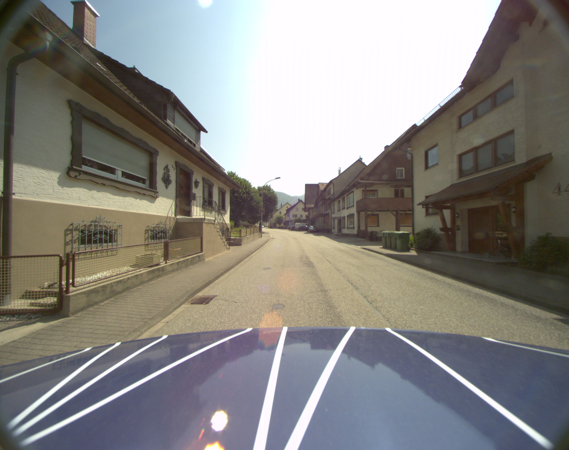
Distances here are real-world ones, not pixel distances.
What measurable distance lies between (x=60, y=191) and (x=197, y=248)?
4.19 metres

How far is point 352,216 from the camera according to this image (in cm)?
2359

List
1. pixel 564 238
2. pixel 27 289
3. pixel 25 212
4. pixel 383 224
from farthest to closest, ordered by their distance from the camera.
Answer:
pixel 383 224 → pixel 564 238 → pixel 25 212 → pixel 27 289

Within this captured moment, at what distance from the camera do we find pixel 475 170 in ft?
28.3

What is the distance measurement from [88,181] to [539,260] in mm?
11982

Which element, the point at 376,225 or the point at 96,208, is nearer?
the point at 96,208

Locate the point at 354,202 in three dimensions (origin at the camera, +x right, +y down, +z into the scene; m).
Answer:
(7.89, -2.81, 22.93)

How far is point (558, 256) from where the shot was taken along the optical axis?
552cm

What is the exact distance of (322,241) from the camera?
21.1m

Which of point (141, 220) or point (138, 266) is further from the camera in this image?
point (141, 220)

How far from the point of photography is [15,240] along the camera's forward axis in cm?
349

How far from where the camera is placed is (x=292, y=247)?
15.5m

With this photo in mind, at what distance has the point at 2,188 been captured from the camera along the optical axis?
3.26m

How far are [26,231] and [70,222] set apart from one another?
0.72 meters

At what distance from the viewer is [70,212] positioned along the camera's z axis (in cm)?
434

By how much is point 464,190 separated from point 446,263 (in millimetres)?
3284

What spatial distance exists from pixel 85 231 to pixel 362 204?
20.0m

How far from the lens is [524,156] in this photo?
6730 millimetres

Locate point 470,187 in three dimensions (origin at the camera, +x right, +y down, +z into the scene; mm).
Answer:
(7841, -1656, 8448)

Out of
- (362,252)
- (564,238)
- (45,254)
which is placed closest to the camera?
(45,254)

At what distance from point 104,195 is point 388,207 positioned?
20.3 m

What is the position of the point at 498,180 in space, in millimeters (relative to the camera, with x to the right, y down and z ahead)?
(7764, -1687, 7276)

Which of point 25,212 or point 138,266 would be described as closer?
point 25,212
